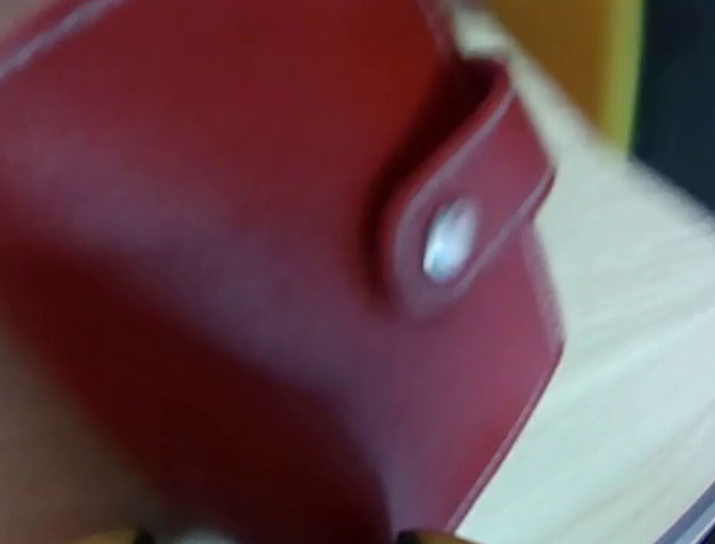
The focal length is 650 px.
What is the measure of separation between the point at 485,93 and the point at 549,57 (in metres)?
0.012

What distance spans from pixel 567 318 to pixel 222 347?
0.095m

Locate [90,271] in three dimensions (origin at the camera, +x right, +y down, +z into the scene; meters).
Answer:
(-0.027, 0.000, 0.063)

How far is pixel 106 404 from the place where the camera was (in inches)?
2.62

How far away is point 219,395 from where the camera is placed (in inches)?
2.94

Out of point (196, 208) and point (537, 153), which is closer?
point (196, 208)

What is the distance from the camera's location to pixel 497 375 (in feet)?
0.353

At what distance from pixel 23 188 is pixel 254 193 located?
0.087 ft

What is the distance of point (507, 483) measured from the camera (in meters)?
0.146

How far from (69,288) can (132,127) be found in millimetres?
18

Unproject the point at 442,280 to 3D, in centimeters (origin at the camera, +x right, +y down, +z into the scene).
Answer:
(1.2, 0.1, 8.9)

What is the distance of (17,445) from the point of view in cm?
7.8

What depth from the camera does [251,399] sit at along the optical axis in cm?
7.7

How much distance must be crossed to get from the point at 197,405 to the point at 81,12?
1.81 inches

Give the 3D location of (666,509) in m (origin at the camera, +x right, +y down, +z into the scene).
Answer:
(0.133, 0.099, 0.231)

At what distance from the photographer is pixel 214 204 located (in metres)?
0.070

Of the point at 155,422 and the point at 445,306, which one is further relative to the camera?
the point at 445,306

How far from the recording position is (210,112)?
68 millimetres

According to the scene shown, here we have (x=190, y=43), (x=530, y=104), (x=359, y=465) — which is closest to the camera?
(x=190, y=43)

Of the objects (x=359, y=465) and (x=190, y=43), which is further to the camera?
(x=359, y=465)

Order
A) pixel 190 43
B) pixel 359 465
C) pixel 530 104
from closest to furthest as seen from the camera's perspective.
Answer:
1. pixel 190 43
2. pixel 359 465
3. pixel 530 104

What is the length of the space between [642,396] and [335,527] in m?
0.128

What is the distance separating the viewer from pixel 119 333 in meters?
0.066
